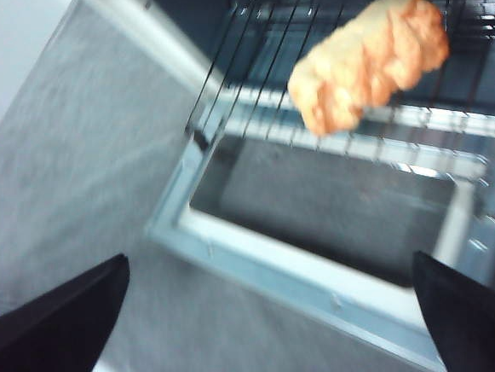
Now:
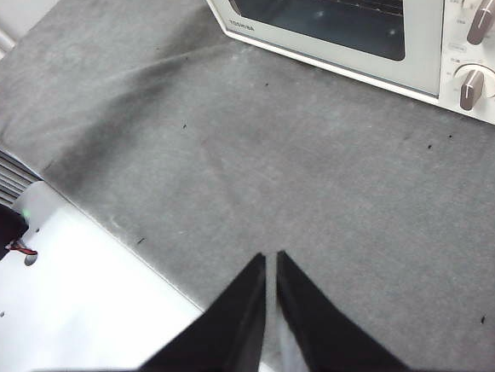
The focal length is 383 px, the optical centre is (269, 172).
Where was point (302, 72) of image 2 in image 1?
hidden
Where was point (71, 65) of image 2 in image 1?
[42, 173]
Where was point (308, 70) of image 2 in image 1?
hidden
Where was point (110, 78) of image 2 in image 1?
[88, 181]
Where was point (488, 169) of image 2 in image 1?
out of view
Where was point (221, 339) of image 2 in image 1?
on the gripper
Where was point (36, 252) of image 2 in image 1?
out of view
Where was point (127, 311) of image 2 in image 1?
out of view
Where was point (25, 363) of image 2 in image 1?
out of view
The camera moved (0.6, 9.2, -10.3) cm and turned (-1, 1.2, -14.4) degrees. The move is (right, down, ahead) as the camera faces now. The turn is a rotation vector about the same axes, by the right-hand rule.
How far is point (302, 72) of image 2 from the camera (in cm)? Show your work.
Same point in image 1: hidden, so can't triangulate
Depth by eye ~ 49.0 cm
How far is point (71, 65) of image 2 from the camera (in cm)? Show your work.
Same point in image 1: (42, 173)
Lens distortion: small
With the camera's turn undone = (42, 173) rotated by (1, -1.2, 14.4) degrees = (39, 108)
Parallax in y = 108 - 65 = 43 px
Pixels from centre = 108 - 172 = -64 px
Depth = (focal length * move down - pixels from centre * move ahead) / parallax = (383 * 9.2 - (-64) * (-10.3)) / 43 = (3523.6 - 659.2) / 43 = 2864.4 / 43 = 66.6 cm
